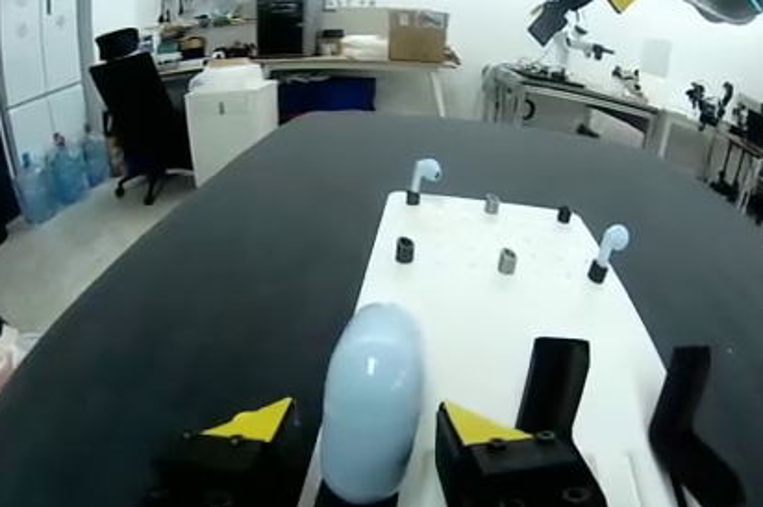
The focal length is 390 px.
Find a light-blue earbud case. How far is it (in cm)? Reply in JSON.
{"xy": [369, 404], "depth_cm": 8.1}
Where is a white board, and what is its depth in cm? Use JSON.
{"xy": [495, 311], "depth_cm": 18.9}
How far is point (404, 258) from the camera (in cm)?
22.1
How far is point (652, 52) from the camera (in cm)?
198.5
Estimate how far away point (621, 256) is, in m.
0.26
